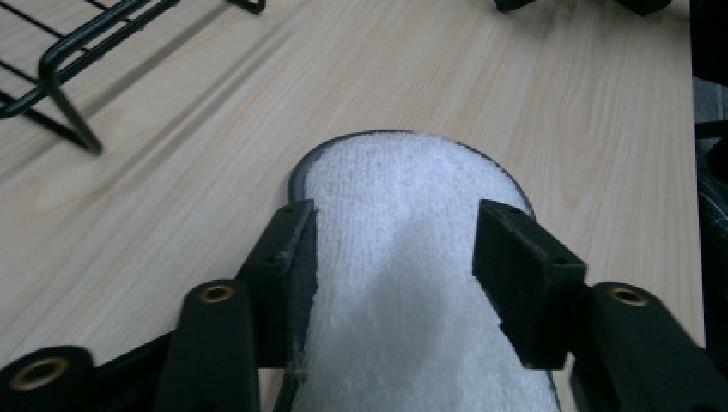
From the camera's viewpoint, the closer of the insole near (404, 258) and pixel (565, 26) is the insole near (404, 258).
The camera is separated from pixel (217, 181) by 0.14 m.
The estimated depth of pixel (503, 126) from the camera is 0.19 m.
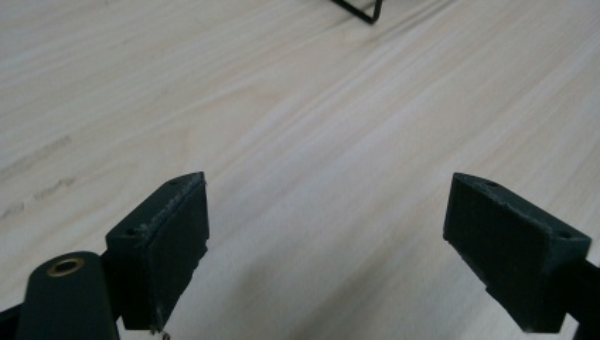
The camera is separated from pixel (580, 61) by 0.19 m.
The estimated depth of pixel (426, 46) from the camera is 0.20 m.
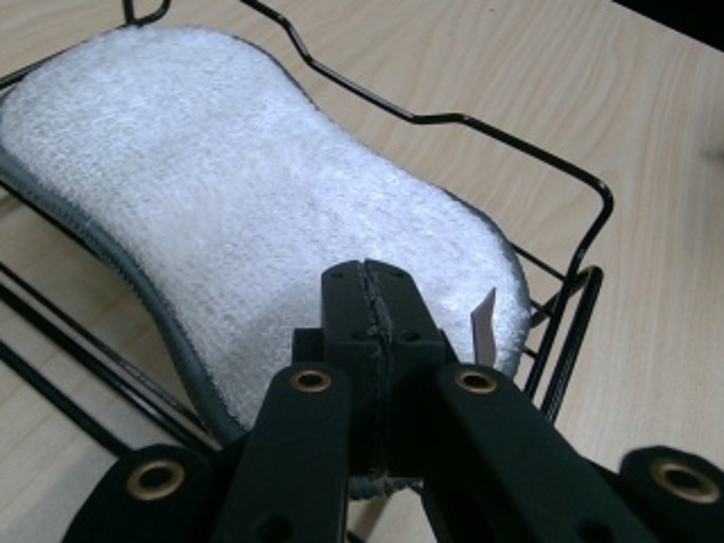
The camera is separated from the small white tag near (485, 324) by 0.12 m.
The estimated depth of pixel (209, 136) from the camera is 0.14 m.
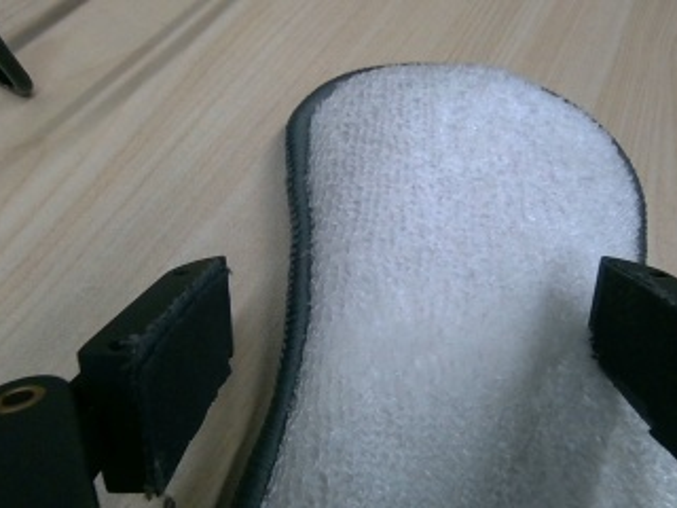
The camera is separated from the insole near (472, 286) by 0.10 m.
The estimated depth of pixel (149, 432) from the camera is 0.06 m.
